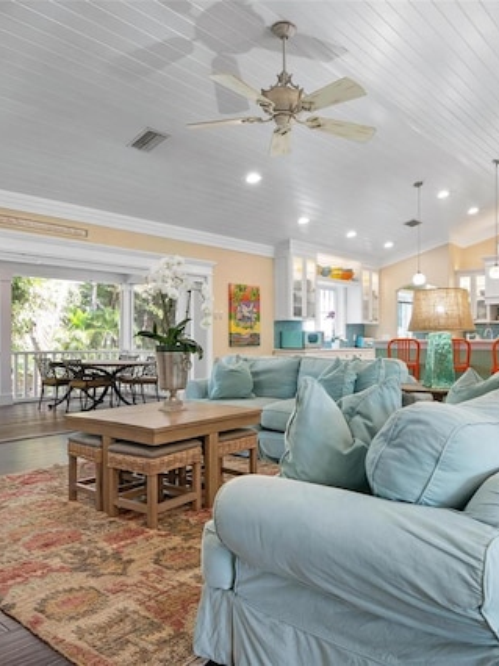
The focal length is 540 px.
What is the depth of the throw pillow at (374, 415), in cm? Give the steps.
Opposite edges: (343, 416), (402, 391)
Physical span ≈ 21.2 cm
Span in pixels = √((402 - 343)² + (416 - 391)²) = 64 px
Depth = focal length × physical span / span in pixels = 540 × 21.2 / 64 = 178.9 cm
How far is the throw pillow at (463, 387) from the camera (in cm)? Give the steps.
Opposite edges: (444, 402), (476, 370)
Physical span ≈ 19.1 cm
Span in pixels = √((476 - 444)² + (402 - 370)²) = 45 px
Depth = focal length × physical span / span in pixels = 540 × 19.1 / 45 = 229.2 cm
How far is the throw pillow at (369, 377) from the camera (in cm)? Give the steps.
Opposite edges: (384, 359), (353, 392)
Physical span ≈ 35.7 cm
Span in pixels = √((384 - 353)² + (392 - 359)²) = 45 px
Depth = focal length × physical span / span in pixels = 540 × 35.7 / 45 = 428.4 cm
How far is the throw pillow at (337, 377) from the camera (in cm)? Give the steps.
Opposite edges: (324, 389), (355, 364)
Physical span ≈ 30.4 cm
Span in pixels = √((355 - 324)² + (389 - 364)²) = 40 px
Depth = focal length × physical span / span in pixels = 540 × 30.4 / 40 = 410.4 cm
